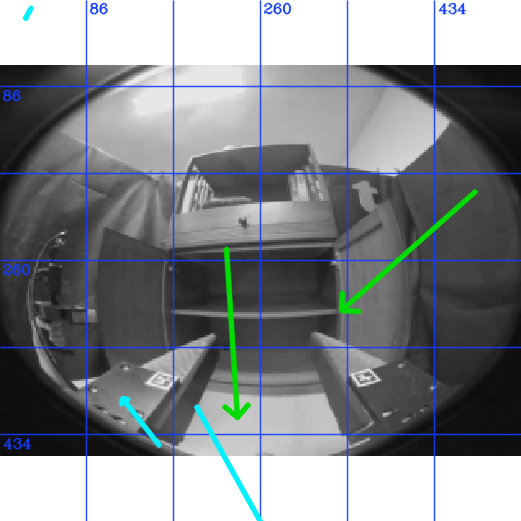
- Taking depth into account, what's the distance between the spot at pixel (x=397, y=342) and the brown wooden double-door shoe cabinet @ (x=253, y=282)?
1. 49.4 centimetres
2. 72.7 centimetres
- 2.
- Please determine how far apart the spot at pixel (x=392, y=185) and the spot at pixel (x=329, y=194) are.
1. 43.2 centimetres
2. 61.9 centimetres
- 2.
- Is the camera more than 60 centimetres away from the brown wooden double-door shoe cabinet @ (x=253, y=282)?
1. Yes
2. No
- 1.
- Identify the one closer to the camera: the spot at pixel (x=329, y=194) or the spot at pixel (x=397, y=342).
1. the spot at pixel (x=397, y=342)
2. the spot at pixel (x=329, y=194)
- 1.
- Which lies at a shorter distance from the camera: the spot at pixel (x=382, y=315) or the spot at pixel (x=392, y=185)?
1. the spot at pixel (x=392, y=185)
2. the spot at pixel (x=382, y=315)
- 2.
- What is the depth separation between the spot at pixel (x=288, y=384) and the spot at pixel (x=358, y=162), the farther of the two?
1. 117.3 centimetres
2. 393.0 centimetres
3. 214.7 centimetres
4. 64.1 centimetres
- 1.
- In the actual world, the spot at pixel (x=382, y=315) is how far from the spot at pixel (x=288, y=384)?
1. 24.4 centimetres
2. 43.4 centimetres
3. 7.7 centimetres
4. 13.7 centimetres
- 2.
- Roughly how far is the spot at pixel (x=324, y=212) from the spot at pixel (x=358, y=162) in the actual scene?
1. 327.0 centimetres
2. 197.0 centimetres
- 2.
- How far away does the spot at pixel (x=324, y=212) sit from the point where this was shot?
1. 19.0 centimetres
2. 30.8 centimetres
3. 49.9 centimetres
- 3.
